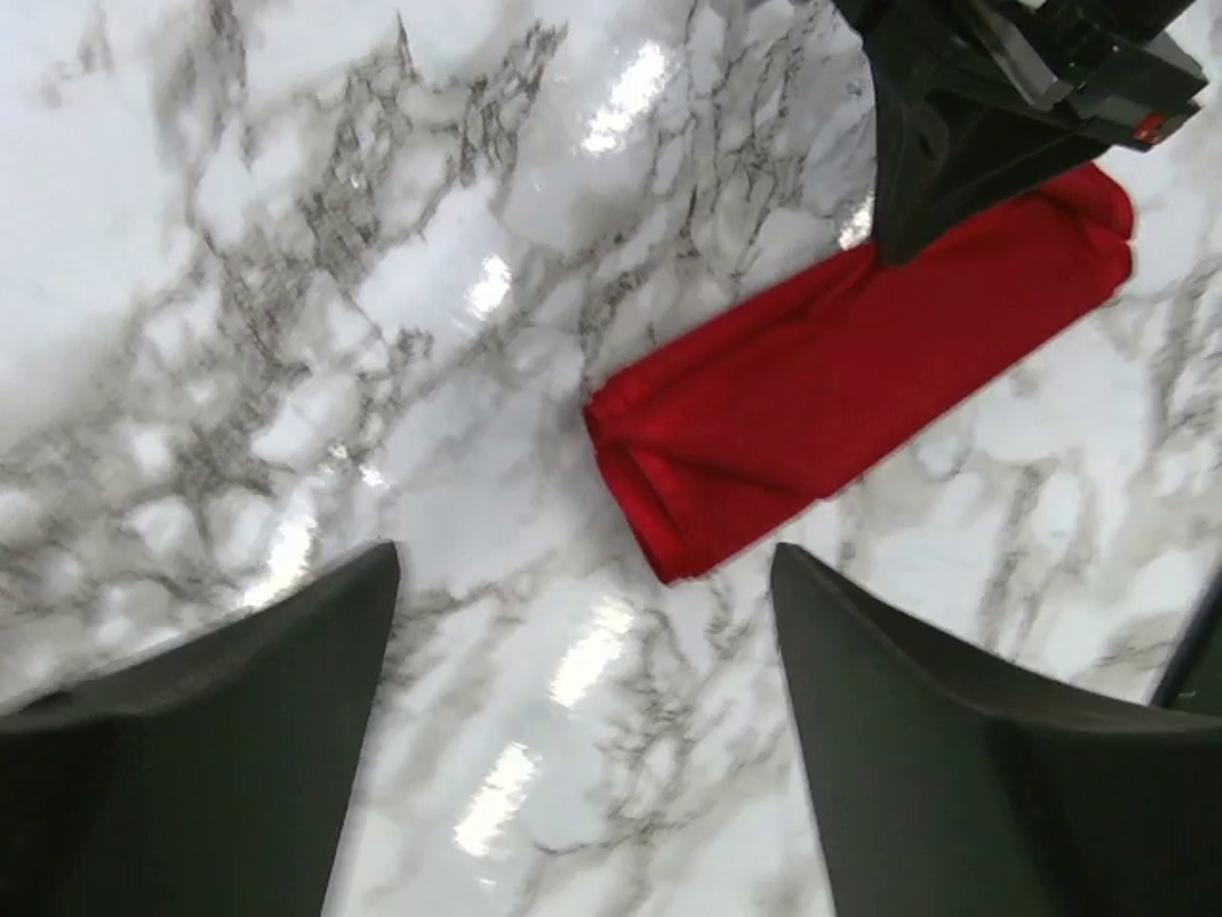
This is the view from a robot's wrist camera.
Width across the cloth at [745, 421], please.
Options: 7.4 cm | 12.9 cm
7.4 cm

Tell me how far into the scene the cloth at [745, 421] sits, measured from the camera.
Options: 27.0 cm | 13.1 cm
27.0 cm

